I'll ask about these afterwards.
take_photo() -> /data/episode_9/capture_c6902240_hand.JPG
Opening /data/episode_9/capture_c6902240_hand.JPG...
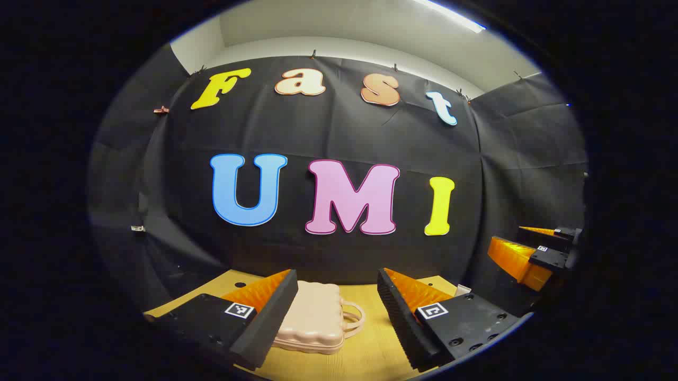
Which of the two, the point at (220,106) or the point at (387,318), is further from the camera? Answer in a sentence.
The point at (220,106) is more distant.

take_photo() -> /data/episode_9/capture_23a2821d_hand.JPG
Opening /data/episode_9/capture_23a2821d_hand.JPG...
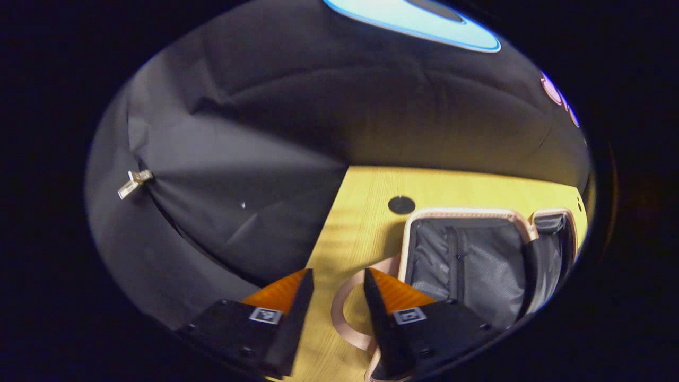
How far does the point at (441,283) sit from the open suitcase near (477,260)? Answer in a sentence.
I'd say 0.062 meters.

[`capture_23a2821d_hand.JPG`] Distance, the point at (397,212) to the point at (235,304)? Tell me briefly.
Best guess: 0.292 meters.

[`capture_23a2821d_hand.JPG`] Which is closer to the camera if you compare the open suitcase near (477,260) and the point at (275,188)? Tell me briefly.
The open suitcase near (477,260), by the look of it.

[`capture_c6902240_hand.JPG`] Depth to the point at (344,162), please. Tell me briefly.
0.632 meters.

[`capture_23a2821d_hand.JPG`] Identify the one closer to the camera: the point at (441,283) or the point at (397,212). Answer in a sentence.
The point at (441,283) is nearer.

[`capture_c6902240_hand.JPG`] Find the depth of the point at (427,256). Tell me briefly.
Depth: 0.700 meters.

